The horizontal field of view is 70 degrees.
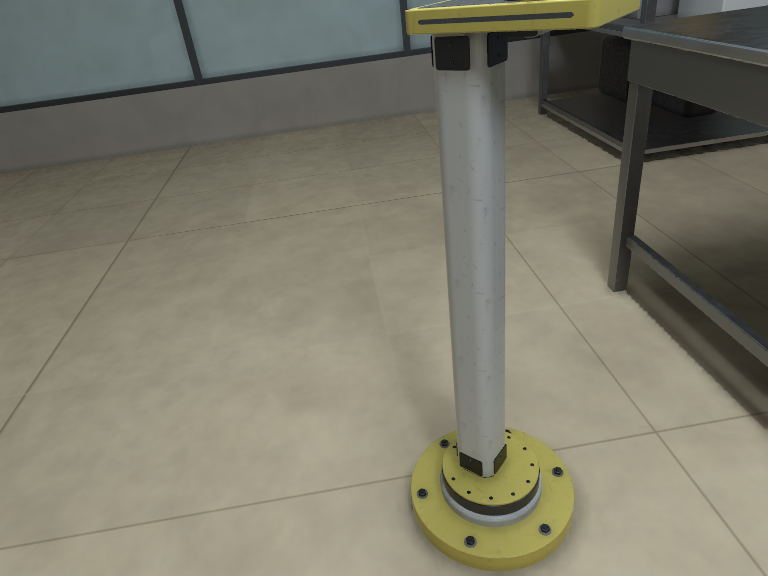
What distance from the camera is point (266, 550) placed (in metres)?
1.207

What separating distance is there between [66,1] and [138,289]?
2.737 meters

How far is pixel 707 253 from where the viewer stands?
6.805ft

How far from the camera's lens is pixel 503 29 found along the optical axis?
0.664 m

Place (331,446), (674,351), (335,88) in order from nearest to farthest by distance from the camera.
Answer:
1. (331,446)
2. (674,351)
3. (335,88)

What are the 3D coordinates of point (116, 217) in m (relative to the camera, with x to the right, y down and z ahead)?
(-1.533, -0.404, 3.145)

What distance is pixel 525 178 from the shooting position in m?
2.950

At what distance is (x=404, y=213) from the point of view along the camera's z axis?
272.6 centimetres

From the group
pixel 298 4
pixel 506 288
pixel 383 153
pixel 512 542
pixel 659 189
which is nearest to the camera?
pixel 512 542

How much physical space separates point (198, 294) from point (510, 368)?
1.308 metres

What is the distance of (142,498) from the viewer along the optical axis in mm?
1370

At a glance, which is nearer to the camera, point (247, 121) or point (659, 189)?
point (659, 189)

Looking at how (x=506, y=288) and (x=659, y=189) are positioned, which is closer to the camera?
(x=506, y=288)

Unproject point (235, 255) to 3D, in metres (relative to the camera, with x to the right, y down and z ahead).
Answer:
(-0.684, -0.150, 2.528)

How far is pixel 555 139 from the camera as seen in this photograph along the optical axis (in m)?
3.470

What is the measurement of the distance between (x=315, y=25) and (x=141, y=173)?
1.671 metres

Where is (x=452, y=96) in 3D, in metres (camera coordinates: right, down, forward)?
(0.098, -0.275, 0.789)

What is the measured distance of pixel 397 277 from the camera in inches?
85.93

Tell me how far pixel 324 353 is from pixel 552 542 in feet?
3.044

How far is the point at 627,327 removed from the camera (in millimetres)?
1742

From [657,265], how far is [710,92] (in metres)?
0.545

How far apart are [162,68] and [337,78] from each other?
4.272 feet

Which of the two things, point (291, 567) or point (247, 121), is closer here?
point (291, 567)
